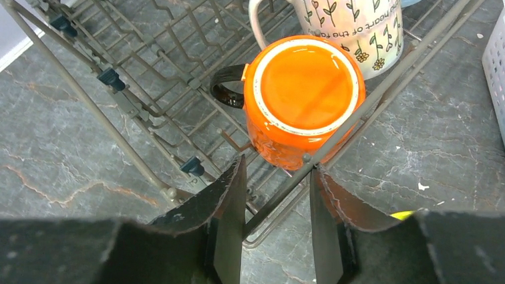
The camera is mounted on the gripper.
Q1. Does the left half of the photo contain less or more of the flower-patterned white mug near [347, 2] than the right half?
A1. less

Q2. Suppose the image is a map with north at the bottom. Is the flower-patterned white mug near [347, 2] north of the orange mug near [301, 78]?
A2. no

